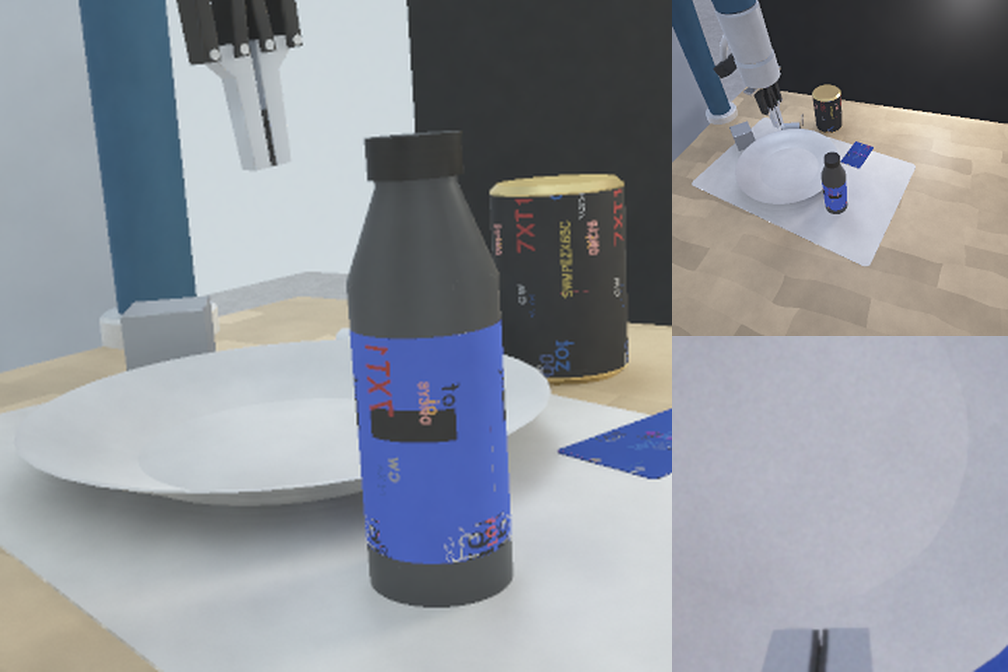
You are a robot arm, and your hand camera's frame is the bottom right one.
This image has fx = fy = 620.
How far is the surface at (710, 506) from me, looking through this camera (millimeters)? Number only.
254
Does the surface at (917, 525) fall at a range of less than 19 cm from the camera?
nope
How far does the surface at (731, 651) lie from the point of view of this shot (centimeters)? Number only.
27.5
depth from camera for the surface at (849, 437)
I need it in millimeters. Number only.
247
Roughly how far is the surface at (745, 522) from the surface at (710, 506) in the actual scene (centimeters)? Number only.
1.5
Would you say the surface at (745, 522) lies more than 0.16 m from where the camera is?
yep
